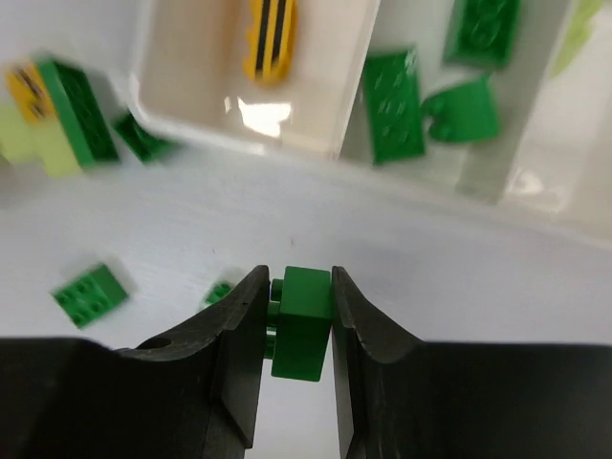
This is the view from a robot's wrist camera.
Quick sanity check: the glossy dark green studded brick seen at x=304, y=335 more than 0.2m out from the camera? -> No
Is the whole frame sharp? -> No, much of the background is blurry, including the bins and the loose bricks.
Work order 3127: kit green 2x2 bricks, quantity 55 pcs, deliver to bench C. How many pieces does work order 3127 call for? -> It calls for 55 pcs.
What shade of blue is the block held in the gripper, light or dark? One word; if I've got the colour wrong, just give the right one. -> Green
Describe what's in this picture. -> A black two-jaw gripper holds a green toy brick above a pale surface with more bricks scattered around and white bins of bricks at the top.
